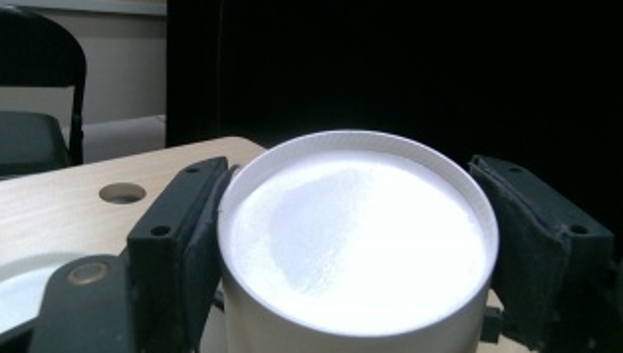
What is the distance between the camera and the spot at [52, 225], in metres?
0.413
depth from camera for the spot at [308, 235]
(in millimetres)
89
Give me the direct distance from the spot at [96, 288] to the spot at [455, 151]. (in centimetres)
111.4
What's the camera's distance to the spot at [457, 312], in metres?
0.073
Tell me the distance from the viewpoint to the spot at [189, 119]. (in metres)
1.558
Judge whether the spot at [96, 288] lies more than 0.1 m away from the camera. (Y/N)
N
